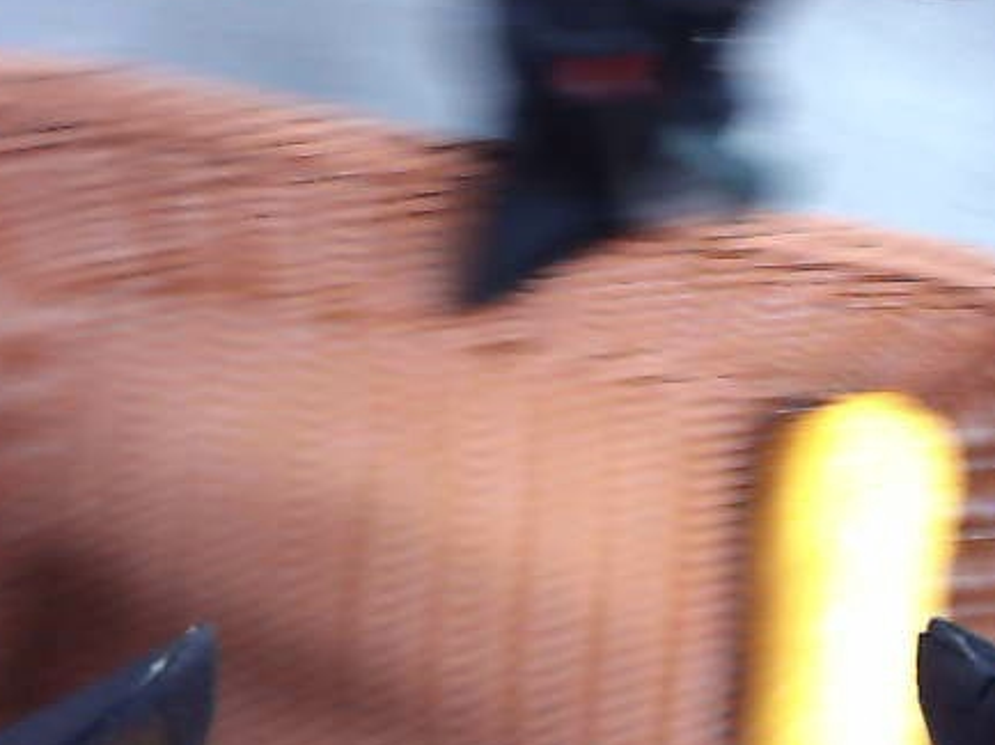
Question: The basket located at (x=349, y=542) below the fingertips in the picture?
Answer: Nope.

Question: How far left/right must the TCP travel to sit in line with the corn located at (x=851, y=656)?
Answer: Lining my fingers up with the corn located at (x=851, y=656) takes a sideways move of 7.9 cm to the right.

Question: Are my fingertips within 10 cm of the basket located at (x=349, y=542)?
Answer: nope

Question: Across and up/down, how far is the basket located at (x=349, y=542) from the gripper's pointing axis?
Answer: The in-plane displacement from the gripper axis to the basket located at (x=349, y=542) amounts to 6.3 cm to the left and 5.7 cm down.

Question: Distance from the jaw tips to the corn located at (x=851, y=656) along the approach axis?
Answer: Along where the gripper points, the separation between its tips and the corn located at (x=851, y=656) is 13.8 cm.

